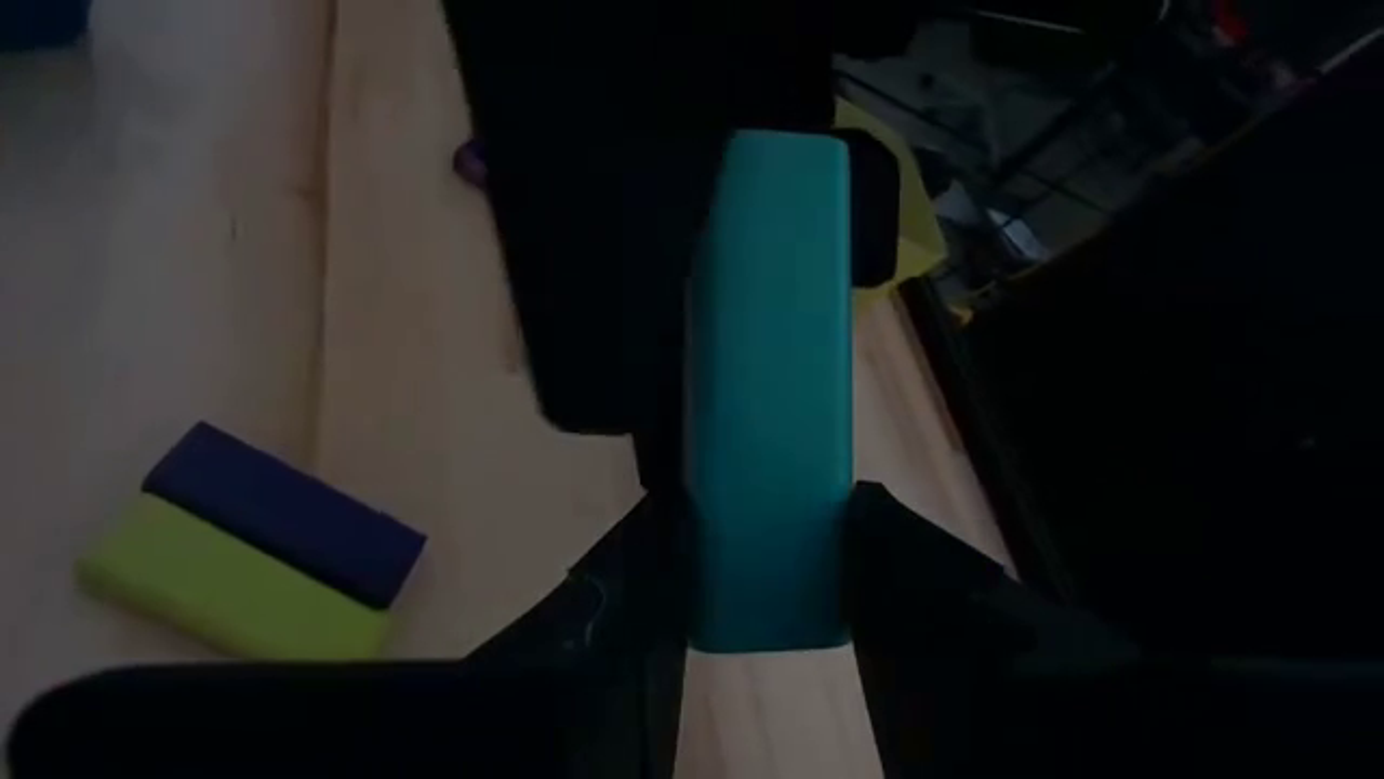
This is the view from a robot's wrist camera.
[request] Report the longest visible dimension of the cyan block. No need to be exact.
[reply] ~0.07 m.
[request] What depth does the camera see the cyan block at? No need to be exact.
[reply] ~0.10 m.
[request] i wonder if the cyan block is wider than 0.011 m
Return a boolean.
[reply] True
